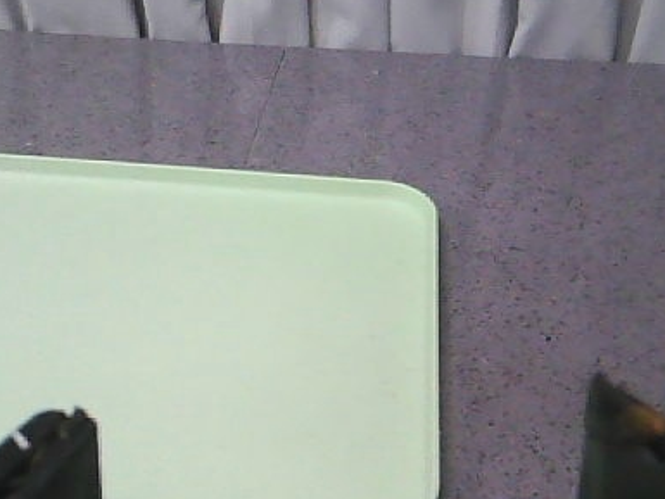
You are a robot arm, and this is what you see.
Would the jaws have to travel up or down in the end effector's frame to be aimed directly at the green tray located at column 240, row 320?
You'd move down.
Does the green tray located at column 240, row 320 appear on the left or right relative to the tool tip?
I'd say left.
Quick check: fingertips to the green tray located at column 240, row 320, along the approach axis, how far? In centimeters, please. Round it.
Something like 30 centimeters.
